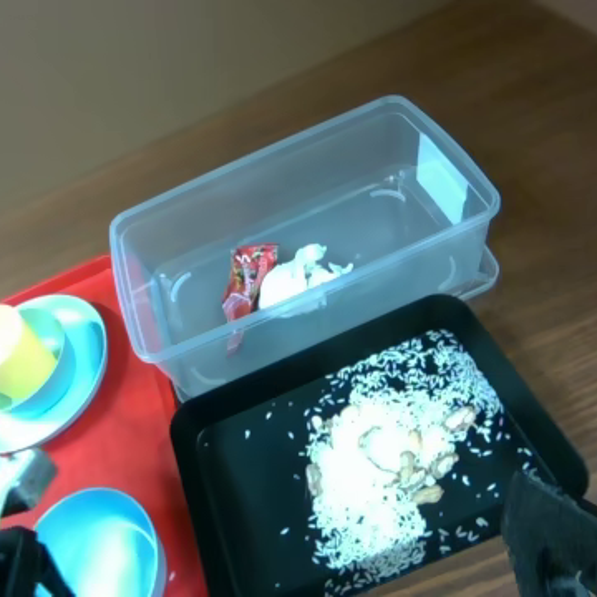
How far must the jaws travel forward to reach the level of the bowl at x=97, y=536? Tell me briefly.
It's 0.246 m.
To center the gripper on the bowl at x=97, y=536, go left or right? Tell me briefly.
left
How far to go forward till I'm level with the red tray at x=111, y=453? Tell me briefly.
0.315 m forward.
